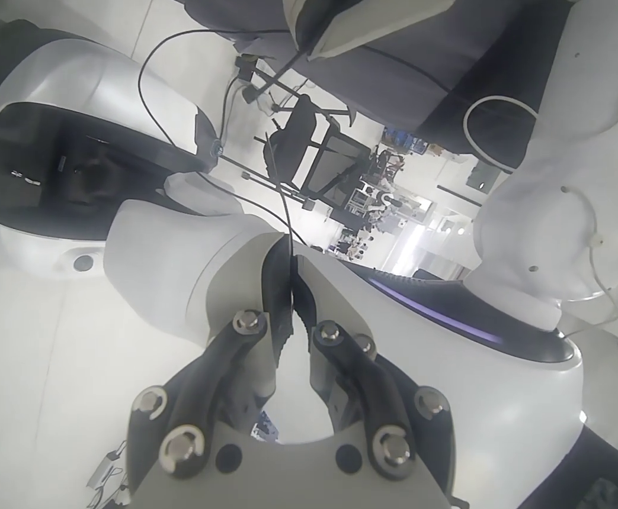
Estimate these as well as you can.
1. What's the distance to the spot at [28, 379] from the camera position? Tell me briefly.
Roughly 1100 millimetres.
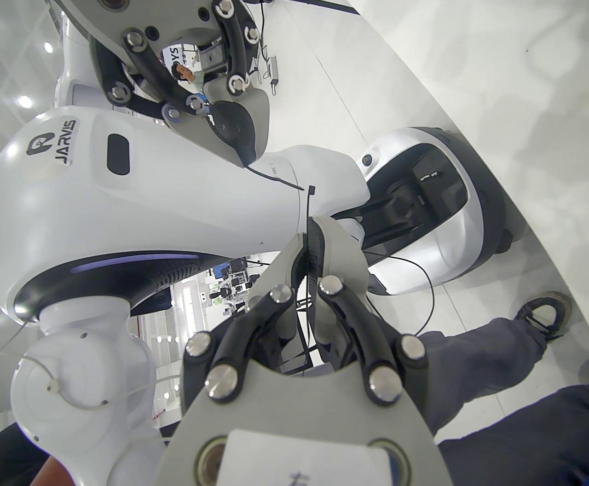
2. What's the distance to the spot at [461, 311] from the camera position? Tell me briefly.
Roughly 887 millimetres.
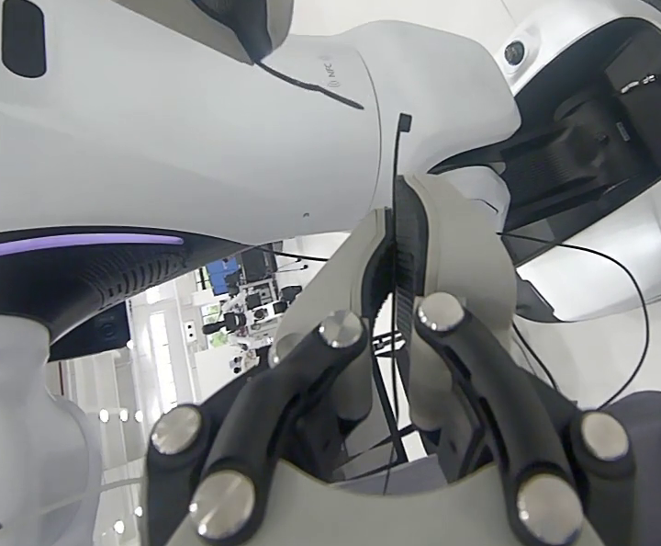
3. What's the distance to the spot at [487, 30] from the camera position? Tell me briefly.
Roughly 1310 millimetres.
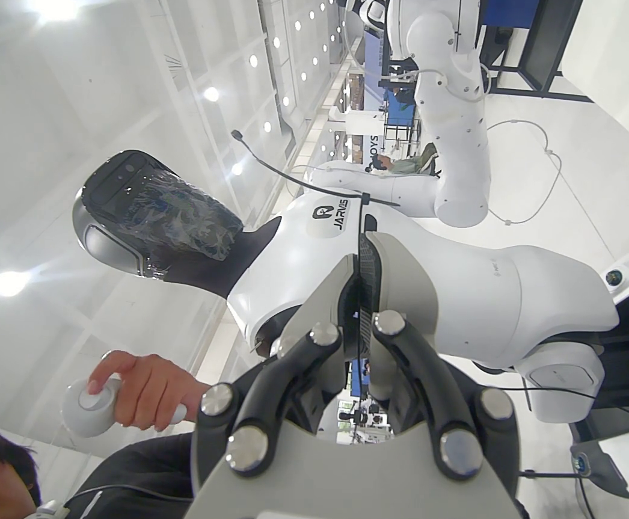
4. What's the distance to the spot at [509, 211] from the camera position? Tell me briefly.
Roughly 1983 millimetres.
